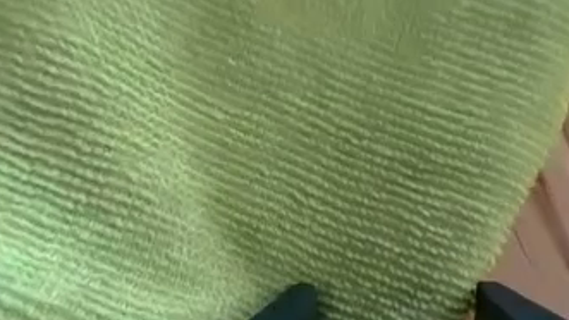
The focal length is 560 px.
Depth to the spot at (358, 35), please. Around 4.6 inches.
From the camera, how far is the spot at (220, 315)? 4.1 inches, roughly.
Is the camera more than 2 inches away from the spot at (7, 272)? Yes
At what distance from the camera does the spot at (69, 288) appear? Maybe 4.1 inches.
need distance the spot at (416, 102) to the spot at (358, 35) 0.7 inches or so.
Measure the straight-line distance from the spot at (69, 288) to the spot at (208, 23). Roughly 2.3 inches in a straight line.
